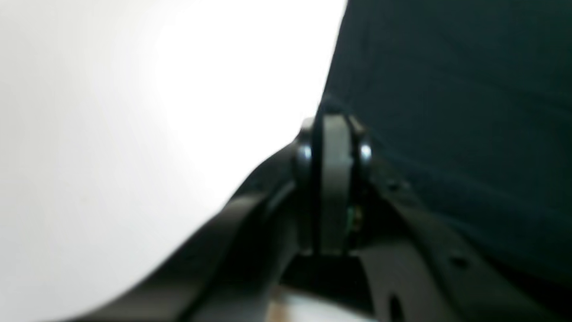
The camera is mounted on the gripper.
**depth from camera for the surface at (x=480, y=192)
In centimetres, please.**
22.5

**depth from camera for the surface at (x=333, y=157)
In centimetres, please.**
9.9

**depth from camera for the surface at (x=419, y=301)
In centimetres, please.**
6.2

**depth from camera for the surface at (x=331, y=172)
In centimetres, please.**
9.8

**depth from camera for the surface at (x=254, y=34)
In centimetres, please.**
27.6

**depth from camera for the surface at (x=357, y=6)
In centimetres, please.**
28.6

